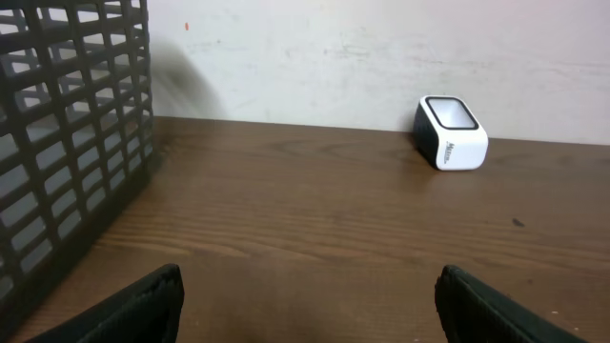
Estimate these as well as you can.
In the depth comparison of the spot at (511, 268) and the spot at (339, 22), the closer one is the spot at (511, 268).
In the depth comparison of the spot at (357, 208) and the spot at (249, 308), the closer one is the spot at (249, 308).
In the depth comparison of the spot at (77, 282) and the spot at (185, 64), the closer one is the spot at (77, 282).
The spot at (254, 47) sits 53 centimeters from the camera.
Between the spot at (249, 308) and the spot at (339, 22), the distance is 45 centimeters.
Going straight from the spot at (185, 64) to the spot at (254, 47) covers 12 centimeters.
